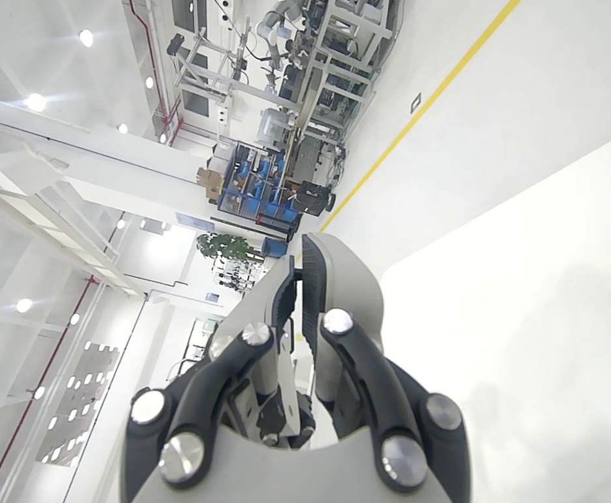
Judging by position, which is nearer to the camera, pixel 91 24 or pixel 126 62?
pixel 91 24

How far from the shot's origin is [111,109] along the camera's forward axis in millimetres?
6064

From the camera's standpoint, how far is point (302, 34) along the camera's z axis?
11.429ft

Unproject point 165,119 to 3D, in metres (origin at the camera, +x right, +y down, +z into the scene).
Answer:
(-3.517, -3.301, 7.127)

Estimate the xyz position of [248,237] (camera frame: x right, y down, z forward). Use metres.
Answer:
(-1.194, -0.280, 6.034)

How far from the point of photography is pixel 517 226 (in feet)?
1.24

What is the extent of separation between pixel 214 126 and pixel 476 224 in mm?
7663

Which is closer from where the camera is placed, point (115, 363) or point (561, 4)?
point (561, 4)

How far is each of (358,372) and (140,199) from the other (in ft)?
19.70

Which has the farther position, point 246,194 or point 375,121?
point 246,194

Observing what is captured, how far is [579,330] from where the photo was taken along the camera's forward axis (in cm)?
28.0

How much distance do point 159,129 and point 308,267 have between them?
334.56 inches

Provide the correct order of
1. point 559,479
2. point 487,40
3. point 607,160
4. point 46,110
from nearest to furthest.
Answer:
point 559,479 < point 607,160 < point 487,40 < point 46,110

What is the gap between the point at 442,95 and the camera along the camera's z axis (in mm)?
1979

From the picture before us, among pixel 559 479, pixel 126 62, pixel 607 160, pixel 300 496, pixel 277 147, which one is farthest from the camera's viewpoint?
pixel 126 62

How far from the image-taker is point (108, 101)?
594.6 centimetres

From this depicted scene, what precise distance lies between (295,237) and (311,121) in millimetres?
2120

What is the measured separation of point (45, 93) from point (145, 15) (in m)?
2.71

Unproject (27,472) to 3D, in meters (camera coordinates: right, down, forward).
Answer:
(-5.381, 4.286, 5.424)

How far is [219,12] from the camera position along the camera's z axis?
18.247 ft

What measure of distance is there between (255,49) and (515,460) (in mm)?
4691

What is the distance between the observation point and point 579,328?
11.04 inches

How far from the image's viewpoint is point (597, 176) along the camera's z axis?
30.7cm
